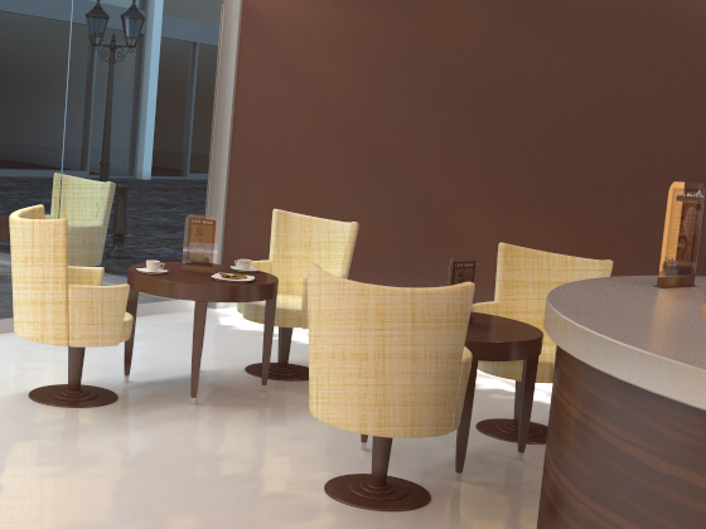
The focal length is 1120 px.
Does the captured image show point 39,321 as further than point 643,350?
Yes

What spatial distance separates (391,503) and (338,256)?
263 cm

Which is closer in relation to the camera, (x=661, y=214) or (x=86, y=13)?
(x=661, y=214)

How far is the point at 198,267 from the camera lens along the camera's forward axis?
6.56 m

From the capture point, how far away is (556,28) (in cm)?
731

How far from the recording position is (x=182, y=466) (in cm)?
513

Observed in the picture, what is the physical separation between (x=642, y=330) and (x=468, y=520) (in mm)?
1772

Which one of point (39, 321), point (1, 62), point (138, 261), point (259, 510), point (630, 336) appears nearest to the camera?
point (630, 336)

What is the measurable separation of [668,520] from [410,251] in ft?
17.4

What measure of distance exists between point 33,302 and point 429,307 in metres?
2.32

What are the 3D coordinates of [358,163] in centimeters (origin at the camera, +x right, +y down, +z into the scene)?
(4, -76, 840)

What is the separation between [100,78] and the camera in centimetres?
797

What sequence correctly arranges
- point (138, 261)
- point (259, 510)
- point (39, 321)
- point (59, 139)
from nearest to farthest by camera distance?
point (259, 510)
point (39, 321)
point (59, 139)
point (138, 261)

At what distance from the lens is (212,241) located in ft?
21.4

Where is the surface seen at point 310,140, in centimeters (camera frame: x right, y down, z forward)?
(-33, -96, 864)

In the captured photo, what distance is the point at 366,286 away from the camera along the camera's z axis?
4.54 metres

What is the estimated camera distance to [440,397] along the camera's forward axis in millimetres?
4680

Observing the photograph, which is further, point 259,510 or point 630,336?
point 259,510

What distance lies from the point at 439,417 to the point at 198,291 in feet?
6.31

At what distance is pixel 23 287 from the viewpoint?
581 cm

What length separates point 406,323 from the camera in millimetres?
4540

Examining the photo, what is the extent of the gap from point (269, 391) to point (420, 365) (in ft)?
7.39

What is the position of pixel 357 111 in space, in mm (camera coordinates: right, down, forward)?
(33, -1151, 8374)
